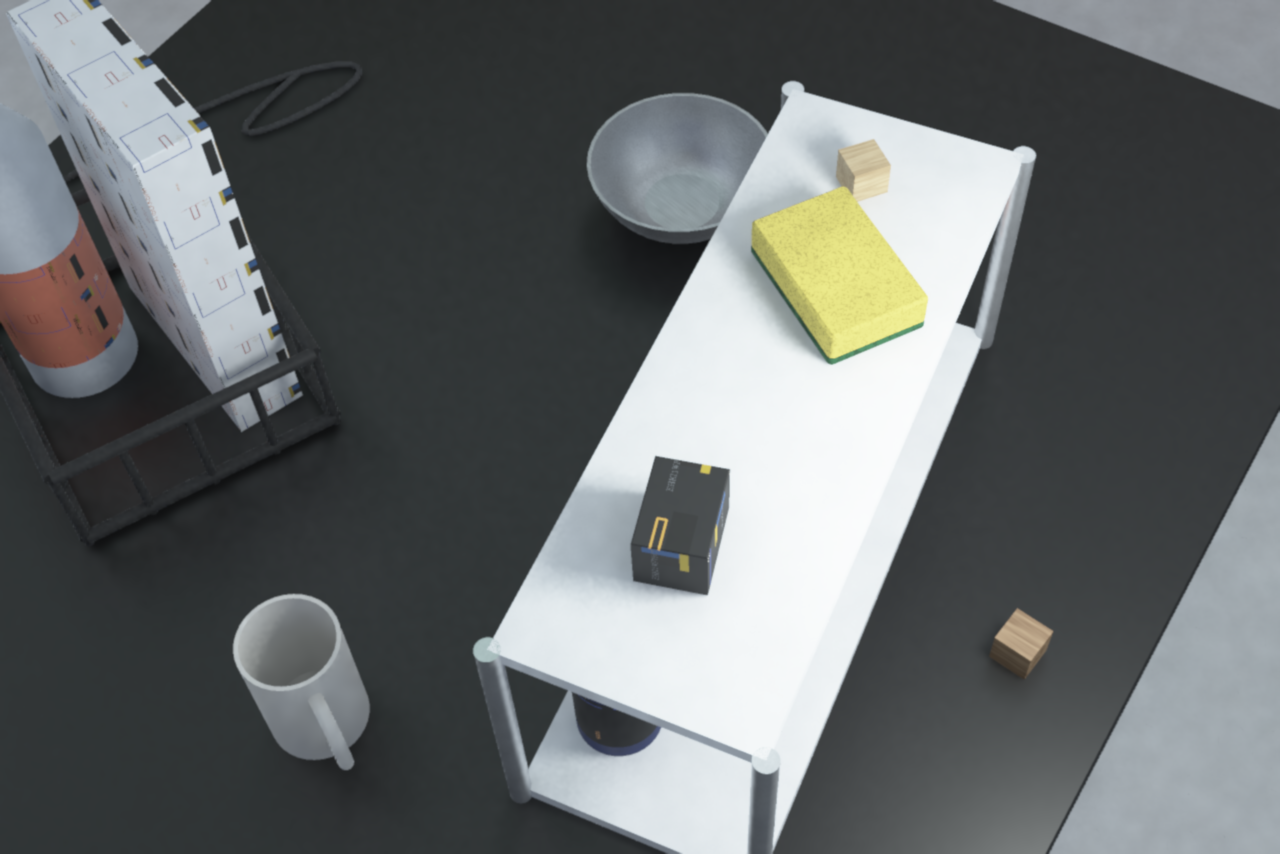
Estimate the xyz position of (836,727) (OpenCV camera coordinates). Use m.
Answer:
(0.136, 0.208, 1.153)

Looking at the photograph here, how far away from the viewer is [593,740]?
3.690ft

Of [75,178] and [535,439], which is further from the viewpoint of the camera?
[75,178]

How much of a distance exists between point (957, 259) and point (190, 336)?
0.574 metres

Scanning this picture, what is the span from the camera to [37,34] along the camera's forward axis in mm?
1136

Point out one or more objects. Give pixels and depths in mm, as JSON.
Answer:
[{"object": "bowl", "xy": [673, 164], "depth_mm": 1450}, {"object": "mug", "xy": [293, 657], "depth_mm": 1163}]

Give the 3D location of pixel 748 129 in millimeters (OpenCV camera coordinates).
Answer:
(92, -253, 1417)

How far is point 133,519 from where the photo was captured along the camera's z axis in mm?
1259

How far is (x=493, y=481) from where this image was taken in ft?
4.192

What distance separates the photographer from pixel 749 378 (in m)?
1.060

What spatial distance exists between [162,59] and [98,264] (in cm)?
35.7

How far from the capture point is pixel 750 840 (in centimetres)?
100.2

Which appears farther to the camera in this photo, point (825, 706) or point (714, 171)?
point (714, 171)

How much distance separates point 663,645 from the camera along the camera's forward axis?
3.135 feet

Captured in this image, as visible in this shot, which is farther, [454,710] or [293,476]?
[293,476]

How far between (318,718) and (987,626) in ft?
1.557

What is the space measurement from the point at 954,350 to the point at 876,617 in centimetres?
24.4

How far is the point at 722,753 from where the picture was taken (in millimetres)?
1133
